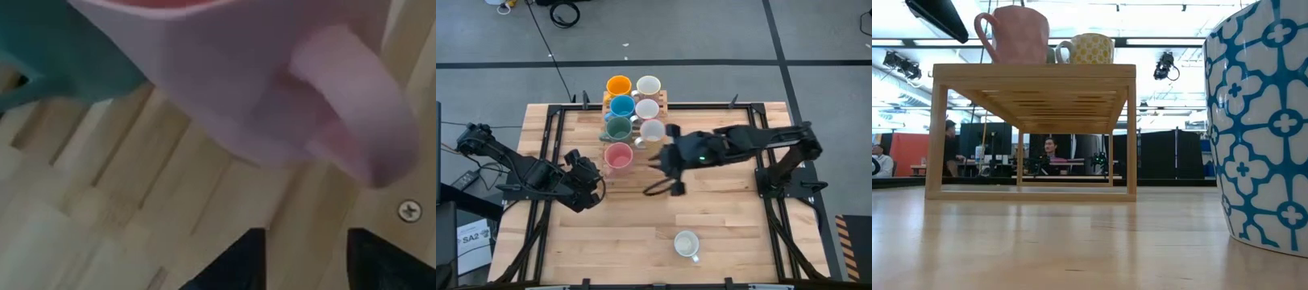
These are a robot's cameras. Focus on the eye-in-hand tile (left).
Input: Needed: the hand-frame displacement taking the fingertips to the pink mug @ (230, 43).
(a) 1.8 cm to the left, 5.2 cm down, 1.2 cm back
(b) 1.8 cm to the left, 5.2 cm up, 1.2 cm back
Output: b
